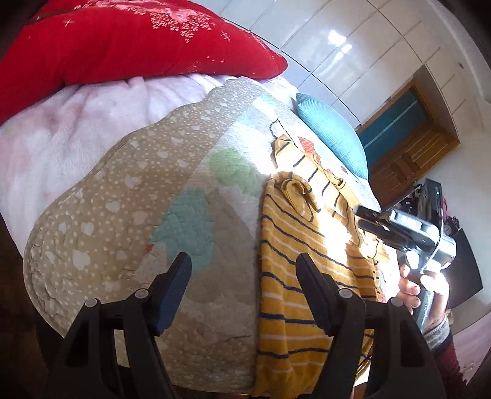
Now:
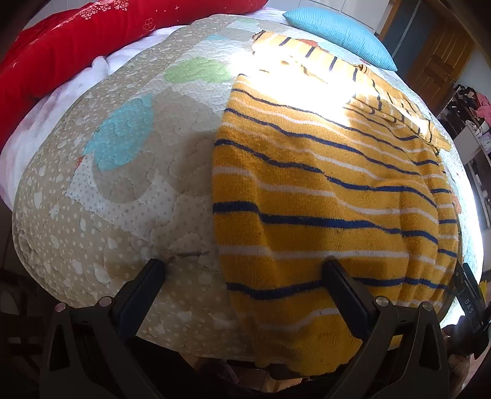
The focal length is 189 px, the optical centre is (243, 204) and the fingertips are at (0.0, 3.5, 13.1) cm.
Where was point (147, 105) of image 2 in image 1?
[203, 207]
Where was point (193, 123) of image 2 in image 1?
[239, 243]
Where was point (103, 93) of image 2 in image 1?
[153, 154]
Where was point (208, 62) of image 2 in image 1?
[241, 160]
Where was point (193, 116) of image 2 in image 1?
[238, 235]
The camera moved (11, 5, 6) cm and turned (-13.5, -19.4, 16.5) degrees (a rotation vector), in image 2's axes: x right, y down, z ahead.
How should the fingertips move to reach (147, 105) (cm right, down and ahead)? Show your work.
Same point in image 1: (203, 207)
Lens distortion: too large to triangulate
Estimated depth ~ 14.2 cm
Right of the camera ~ -9.0 cm
Down from the camera ~ -9.3 cm
Offset = (right, down, depth) - fingertips = (-9.0, -9.3, 14.2) - (0.0, 3.5, 13.1) = (-9.0, -12.8, 1.1) cm
Between the fingers? no
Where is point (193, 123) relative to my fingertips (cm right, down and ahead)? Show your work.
Same point in image 1: (239, 243)
Lens distortion: small
With the camera's turn undone = (239, 243) rotated by (13.5, 19.4, -16.5) degrees = (309, 189)
Shift in x = 309 - 193 = 116 px
Pixels from centre = 309 - 243 = 66 px
Depth = (focal length * move right - pixels from centre * move ahead) / shift = (189 * 11 - 66 * 6) / 116 = (2079 - 396) / 116 = 1683 / 116 = 14.5 cm
Right of the camera ~ -4.3 cm
Down from the camera ~ -6.9 cm
Offset = (right, down, depth) - fingertips = (-4.3, -6.9, 14.5) - (0.0, 3.5, 13.1) = (-4.3, -10.4, 1.4) cm
Between the fingers? no
